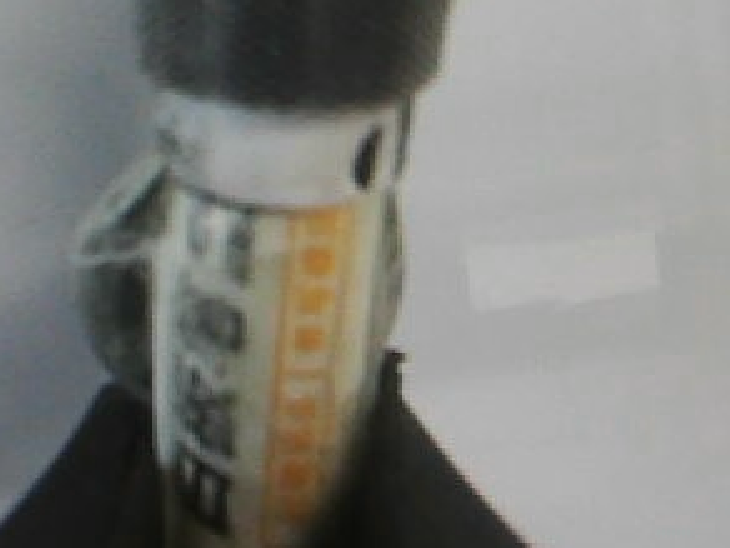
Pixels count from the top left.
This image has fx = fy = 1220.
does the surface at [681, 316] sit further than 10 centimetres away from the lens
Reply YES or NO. YES
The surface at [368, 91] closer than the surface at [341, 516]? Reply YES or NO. YES
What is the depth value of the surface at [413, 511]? Approximately 9.6 centimetres.
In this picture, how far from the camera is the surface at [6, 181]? It's about 13.3 centimetres away.
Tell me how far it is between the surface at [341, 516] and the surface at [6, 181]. Best guess: 5.5 centimetres.
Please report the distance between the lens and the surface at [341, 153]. It's about 8.6 centimetres away.
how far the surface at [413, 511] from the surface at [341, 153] Straight line: 2.9 centimetres.
